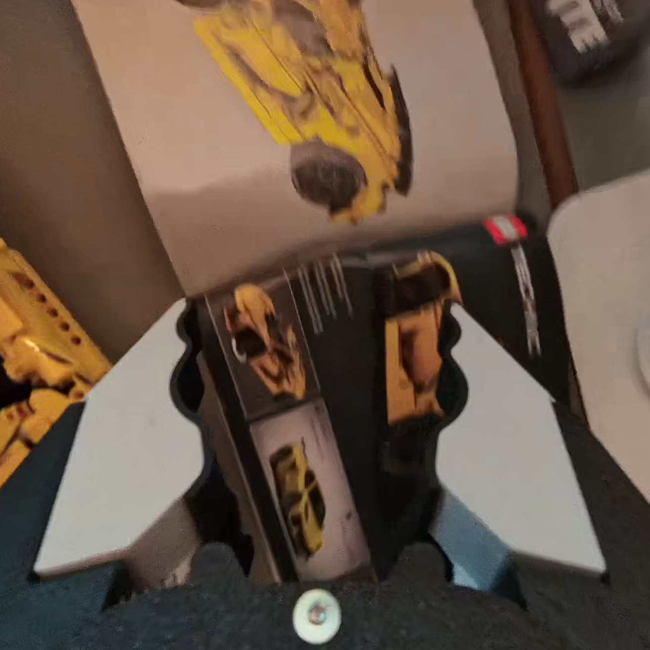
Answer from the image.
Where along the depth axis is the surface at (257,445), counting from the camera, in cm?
That's 20.6 centimetres.
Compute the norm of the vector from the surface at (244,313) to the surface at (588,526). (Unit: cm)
Around 16.2 centimetres, point to point.
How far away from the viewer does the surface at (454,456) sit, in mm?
About 74 millimetres from the camera.
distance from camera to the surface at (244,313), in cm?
19.7 centimetres.
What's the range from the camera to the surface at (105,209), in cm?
20.1 centimetres, roughly.
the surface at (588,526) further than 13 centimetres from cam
No
